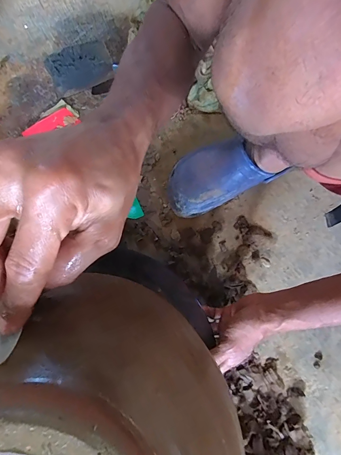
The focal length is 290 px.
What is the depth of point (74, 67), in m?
0.549
